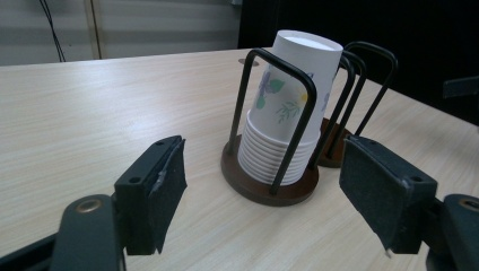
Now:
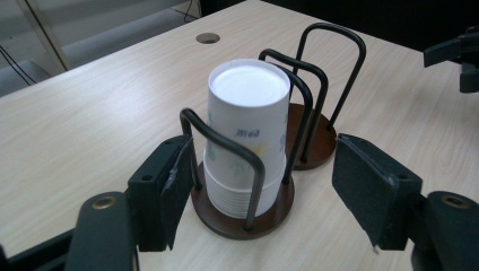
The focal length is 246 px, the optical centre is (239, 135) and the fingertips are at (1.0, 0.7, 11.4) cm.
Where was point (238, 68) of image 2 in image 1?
[299, 38]
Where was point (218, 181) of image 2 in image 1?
[259, 130]
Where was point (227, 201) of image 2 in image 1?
[261, 156]
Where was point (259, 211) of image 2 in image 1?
[286, 180]
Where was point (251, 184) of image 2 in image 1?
[291, 134]
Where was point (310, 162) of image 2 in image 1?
[334, 160]
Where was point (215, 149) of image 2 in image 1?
[267, 95]
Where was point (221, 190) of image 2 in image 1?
[259, 141]
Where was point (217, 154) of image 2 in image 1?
[267, 99]
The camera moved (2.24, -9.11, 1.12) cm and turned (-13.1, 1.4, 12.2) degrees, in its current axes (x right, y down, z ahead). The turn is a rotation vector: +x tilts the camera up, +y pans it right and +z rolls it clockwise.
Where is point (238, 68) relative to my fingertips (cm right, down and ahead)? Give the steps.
In image 1: (299, 38)
Lens distortion: small
Without the rotation = (299, 38) rotated by (13.1, -1.4, -12.2) degrees = (269, -46)
Parallax in y = -46 - 68 = -114 px
Pixels from centre = -46 - 135 = -181 px
Depth = (focal length · move down - pixels from centre · move ahead) / parallax = (246 · (-9.11) - (-181) · 1.12) / (-114) = (-2241.06 - (-202.72)) / (-114) = -2038.34 / (-114) = 17.9 cm
Right of the camera = (x - centre x) · depth / focal length = (238 - 239) · 17.9 / 246 = -0.1 cm
Down from the camera = (y - centre y) · depth / focal length = (68 - 135) · 17.9 / 246 = -4.9 cm
From the fingertips = (right, down, depth) - fingertips = (-0.1, -4.9, 17.9) - (1.0, 0.7, 11.4) = (-1.1, -5.6, 6.5) cm
Would closing now pinch that exact spot? no
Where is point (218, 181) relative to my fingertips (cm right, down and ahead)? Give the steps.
In image 1: (259, 130)
Lens distortion: small
Without the rotation = (259, 130) rotated by (13.1, -1.4, -12.2) degrees = (246, 69)
Parallax in y = 69 - 181 = -112 px
Pixels from centre = 69 - 135 = -66 px
Depth = (focal length · move down - pixels from centre · move ahead) / parallax = (246 · (-9.11) - (-66) · 1.12) / (-112) = (-2241.06 - (-73.92)) / (-112) = -2167.14 / (-112) = 19.3 cm
Right of the camera = (x - centre x) · depth / focal length = (218 - 239) · 19.3 / 246 = -1.6 cm
Down from the camera = (y - centre y) · depth / focal length = (181 - 135) · 19.3 / 246 = 3.6 cm
From the fingertips = (right, down, depth) - fingertips = (-1.6, 3.6, 19.3) - (1.0, 0.7, 11.4) = (-2.6, 2.9, 7.9) cm
Would closing now pinch that exact spot? no
